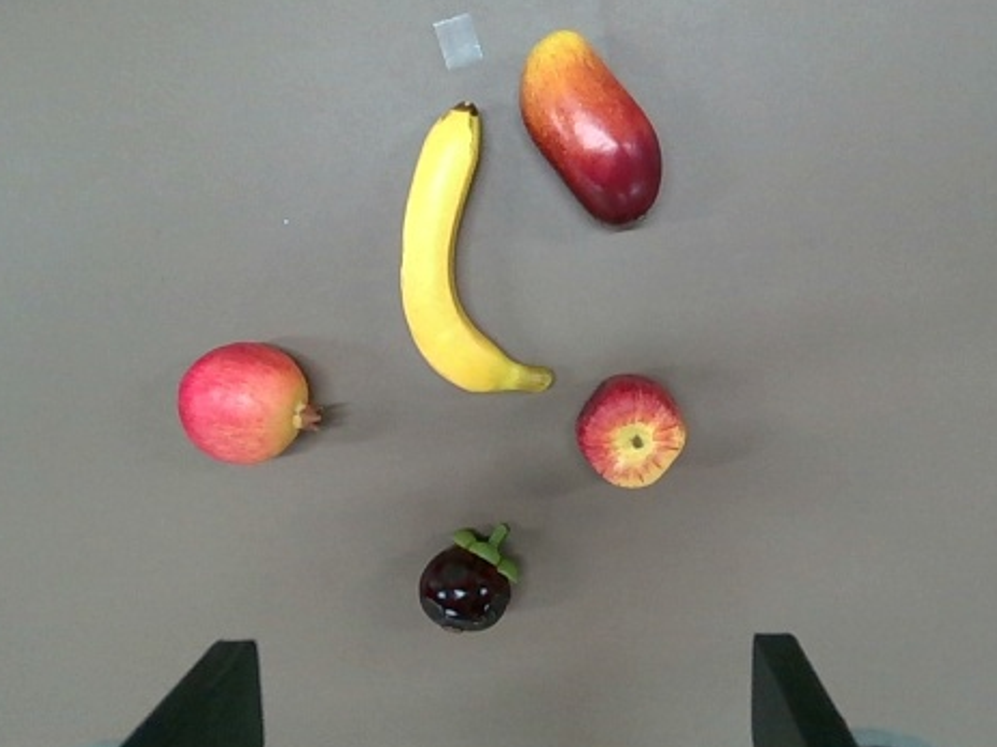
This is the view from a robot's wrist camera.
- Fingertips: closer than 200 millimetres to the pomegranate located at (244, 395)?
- No
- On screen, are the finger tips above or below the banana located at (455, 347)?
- In the photo, the finger tips are below the banana located at (455, 347).
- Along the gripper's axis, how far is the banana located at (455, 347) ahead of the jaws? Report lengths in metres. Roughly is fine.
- 0.38 metres or so.
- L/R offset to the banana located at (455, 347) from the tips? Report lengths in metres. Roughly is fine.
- 0.06 metres left to line up with the banana located at (455, 347).
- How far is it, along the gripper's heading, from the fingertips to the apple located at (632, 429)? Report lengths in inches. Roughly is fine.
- It's 14 inches.
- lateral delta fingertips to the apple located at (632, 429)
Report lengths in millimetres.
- 51 millimetres right.
